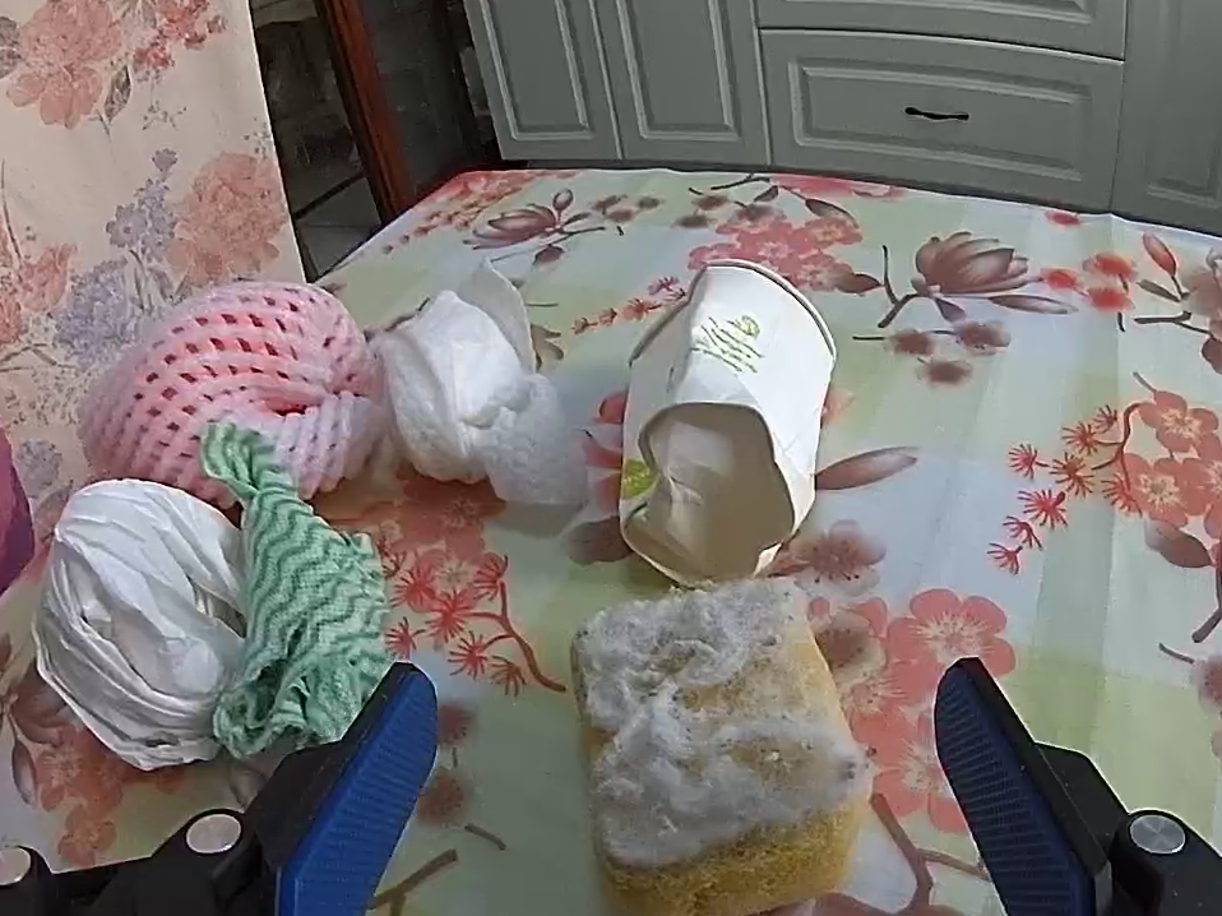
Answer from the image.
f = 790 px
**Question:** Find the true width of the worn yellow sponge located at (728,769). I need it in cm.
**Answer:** approximately 4.7 centimetres

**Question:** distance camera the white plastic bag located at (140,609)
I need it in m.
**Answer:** approximately 0.146 metres

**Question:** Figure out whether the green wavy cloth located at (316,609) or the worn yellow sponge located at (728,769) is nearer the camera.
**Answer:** the worn yellow sponge

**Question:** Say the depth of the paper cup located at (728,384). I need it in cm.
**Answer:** approximately 18.1 centimetres

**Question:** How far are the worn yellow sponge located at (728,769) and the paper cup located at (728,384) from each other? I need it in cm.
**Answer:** approximately 8.8 centimetres

